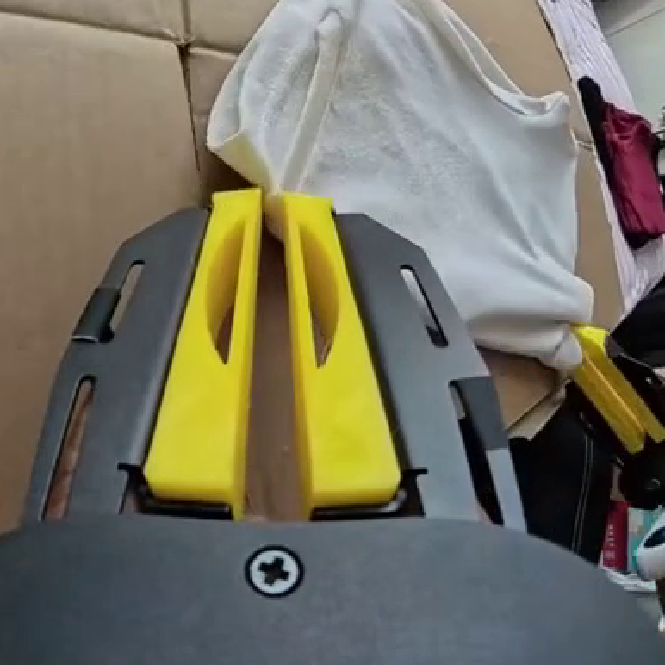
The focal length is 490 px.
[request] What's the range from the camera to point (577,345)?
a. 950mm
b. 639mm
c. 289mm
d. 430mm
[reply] d. 430mm
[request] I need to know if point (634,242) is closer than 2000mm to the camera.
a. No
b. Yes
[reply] b. Yes
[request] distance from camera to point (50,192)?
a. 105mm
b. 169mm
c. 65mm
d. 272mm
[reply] b. 169mm
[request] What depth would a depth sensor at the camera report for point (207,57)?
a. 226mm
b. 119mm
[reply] a. 226mm
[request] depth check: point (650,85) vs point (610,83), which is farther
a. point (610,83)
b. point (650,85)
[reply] b. point (650,85)
